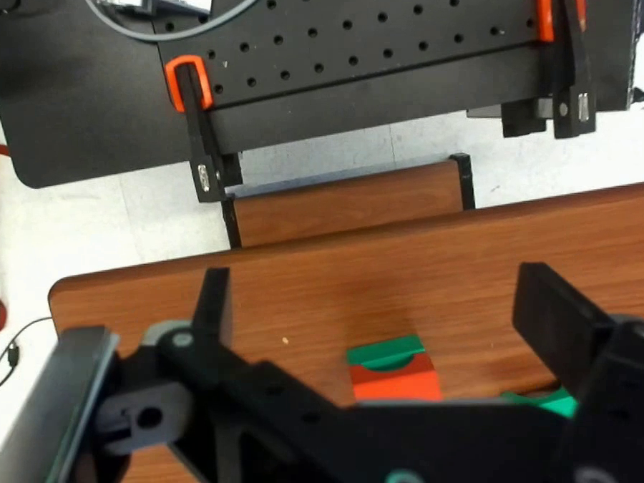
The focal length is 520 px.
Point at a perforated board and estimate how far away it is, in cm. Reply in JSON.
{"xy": [345, 23], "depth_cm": 39.5}
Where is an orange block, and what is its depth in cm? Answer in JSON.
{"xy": [409, 383], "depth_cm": 38.2}
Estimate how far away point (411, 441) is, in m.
0.083
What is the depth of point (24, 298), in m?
1.345
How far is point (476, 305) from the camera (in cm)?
43.1
